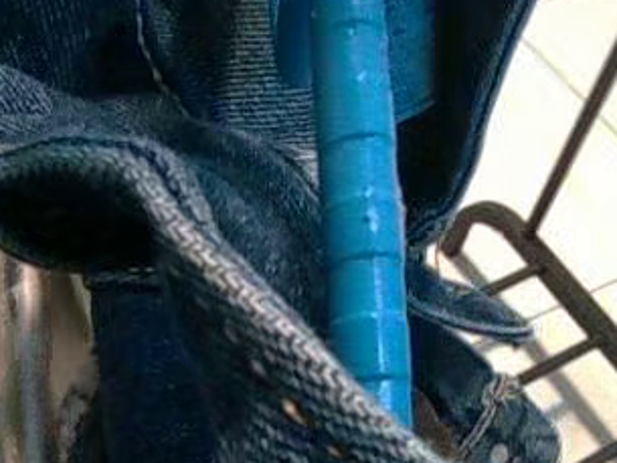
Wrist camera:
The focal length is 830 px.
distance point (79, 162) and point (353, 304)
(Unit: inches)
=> 1.1in.
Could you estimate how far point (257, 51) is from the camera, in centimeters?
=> 13.5cm.
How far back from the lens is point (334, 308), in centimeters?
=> 8.0cm.
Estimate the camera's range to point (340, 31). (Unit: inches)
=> 3.6in.
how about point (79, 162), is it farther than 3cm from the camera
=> Yes.
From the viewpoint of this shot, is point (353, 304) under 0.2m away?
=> Yes.
